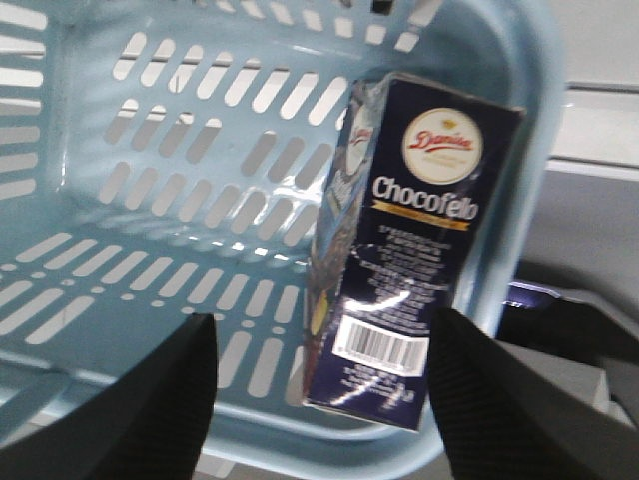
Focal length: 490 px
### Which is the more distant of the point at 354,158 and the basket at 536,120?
The point at 354,158

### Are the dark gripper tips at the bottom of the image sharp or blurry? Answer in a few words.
Blurry and out of focus.

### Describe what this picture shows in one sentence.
A dark, printed Chocofello package lies in a light blue plastic basket with slotted openings, with two dark, blurry gripper fingers at the bottom of the view.

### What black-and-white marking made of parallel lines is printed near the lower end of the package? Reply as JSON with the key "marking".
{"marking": "barcode"}

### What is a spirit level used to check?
A spirit level is used to check whether a surface is perfectly horizontal or vertical.

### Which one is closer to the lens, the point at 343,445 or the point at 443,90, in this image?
The point at 443,90

